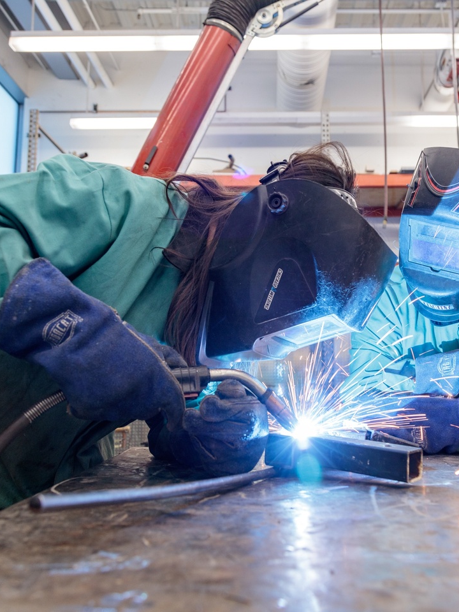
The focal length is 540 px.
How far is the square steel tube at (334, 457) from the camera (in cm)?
90.8
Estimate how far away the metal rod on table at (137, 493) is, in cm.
68.5
